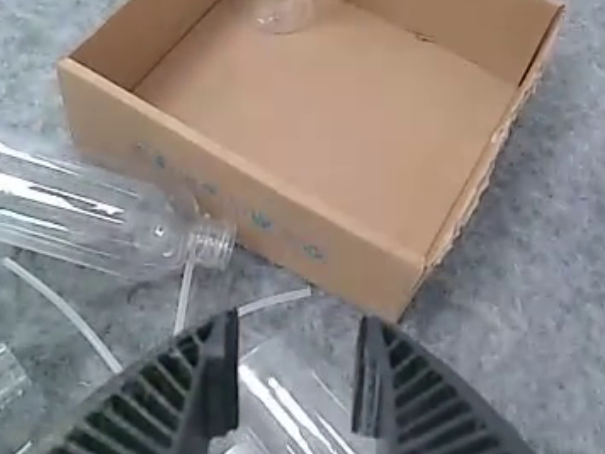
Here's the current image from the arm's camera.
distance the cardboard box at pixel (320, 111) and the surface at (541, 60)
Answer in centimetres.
10.4 centimetres
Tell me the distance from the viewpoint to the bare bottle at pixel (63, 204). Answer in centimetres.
31.8 centimetres
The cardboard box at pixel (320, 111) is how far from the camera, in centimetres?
36.1 centimetres
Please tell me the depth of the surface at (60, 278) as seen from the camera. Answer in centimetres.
31.0 centimetres
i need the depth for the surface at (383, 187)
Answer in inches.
13.6 inches
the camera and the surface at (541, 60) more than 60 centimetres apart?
no
